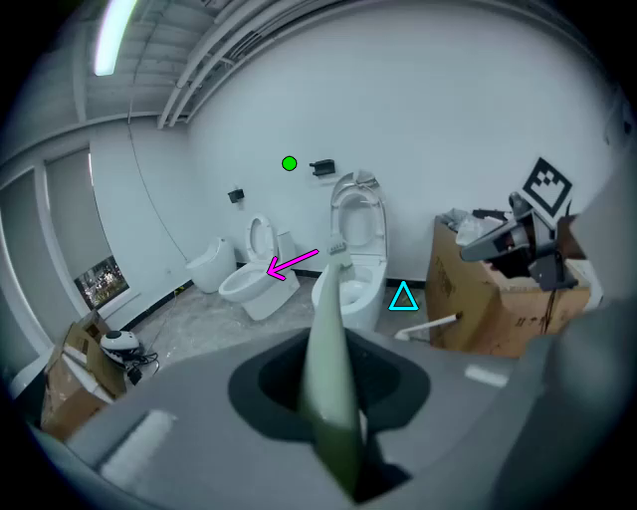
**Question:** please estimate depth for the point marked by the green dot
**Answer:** roughly 120.5cm

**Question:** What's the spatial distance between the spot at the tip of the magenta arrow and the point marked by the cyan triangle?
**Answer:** roughly 112.7cm

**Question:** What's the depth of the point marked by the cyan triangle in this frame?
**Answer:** roughly 115.6cm

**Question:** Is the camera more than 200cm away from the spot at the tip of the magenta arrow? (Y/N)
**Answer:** N

